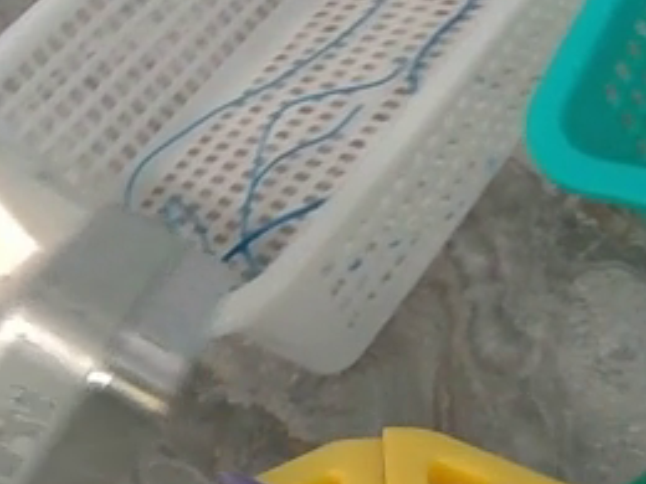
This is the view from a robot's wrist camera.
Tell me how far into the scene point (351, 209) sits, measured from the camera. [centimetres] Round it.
31
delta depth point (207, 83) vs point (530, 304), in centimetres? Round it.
16
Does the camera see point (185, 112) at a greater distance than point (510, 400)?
yes
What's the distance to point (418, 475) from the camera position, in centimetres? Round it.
8
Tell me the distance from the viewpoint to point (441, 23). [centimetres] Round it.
51
